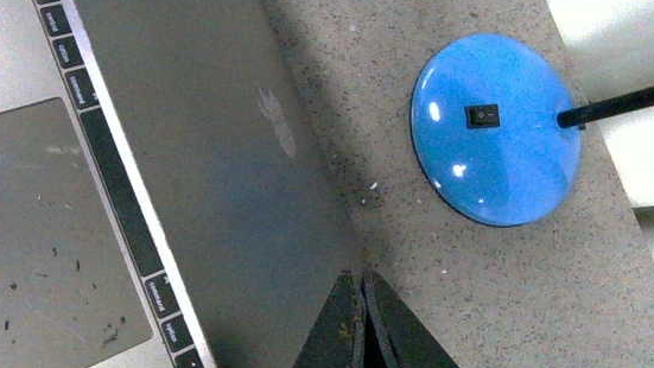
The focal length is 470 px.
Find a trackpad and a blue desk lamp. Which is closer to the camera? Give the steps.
Trackpad: at (29, 274), depth ≈ 23.3 cm
Blue desk lamp: at (495, 120), depth ≈ 30.0 cm
Comparison: 23.3 < 30.0
Answer: trackpad
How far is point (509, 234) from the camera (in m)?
0.333
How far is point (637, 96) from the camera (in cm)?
27.5
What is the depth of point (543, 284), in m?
0.335
